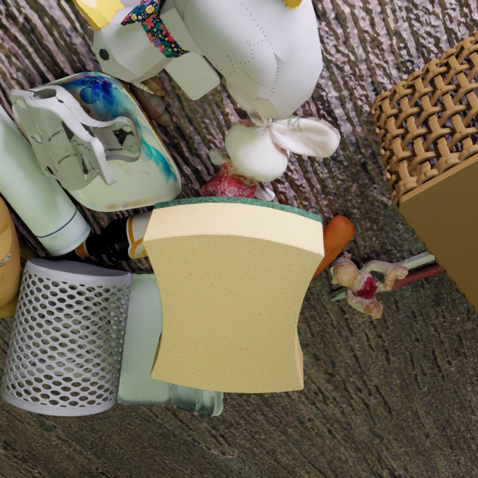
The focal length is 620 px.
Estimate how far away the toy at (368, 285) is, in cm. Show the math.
Opposite edges: (338, 257), (391, 290)
Physical size across the view: about 8.7 cm
Size in pixels = sqrt((391 - 338)^2 + (290 - 257)^2) = 62 px
Depth = focal length * physical size / size in pixels = 620 * 8.7 / 62 = 87.0 cm
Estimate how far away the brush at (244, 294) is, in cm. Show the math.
Opposite edges: (233, 198), (233, 393)
Physical size across the view: about 23.7 cm
Size in pixels = 393 - 198 = 195 px
Depth = focal length * physical size / size in pixels = 620 * 23.7 / 195 = 75.4 cm
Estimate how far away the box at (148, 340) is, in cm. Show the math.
Opposite edges: (151, 274), (152, 405)
Physical size across the view: about 19.2 cm
Size in pixels = sqrt((152 - 151)^2 + (405 - 274)^2) = 131 px
Depth = focal length * physical size / size in pixels = 620 * 19.2 / 131 = 90.9 cm
